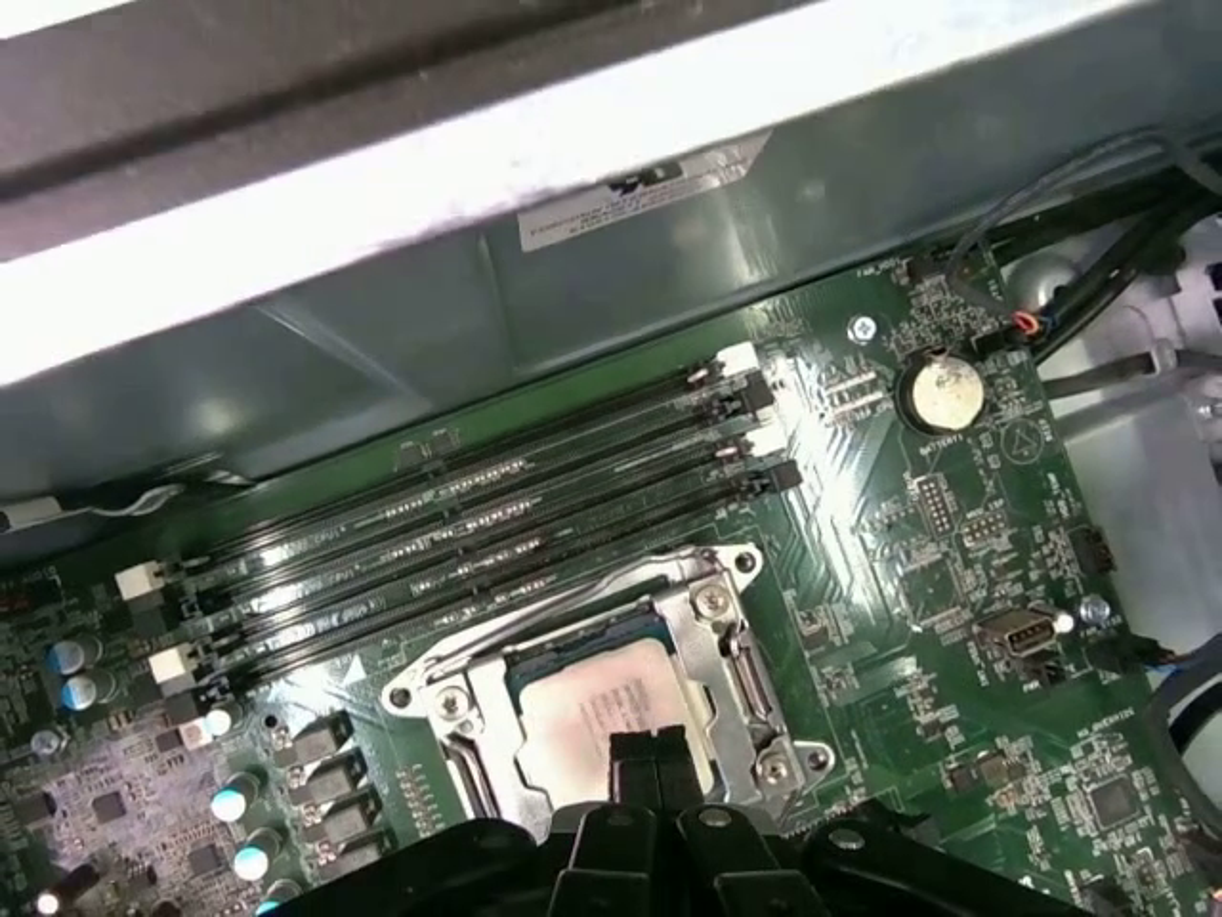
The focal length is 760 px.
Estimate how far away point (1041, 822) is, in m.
0.205
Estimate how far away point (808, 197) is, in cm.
11.8
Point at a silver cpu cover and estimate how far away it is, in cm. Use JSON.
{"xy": [642, 650], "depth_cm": 18.8}
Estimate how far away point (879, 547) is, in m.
0.202
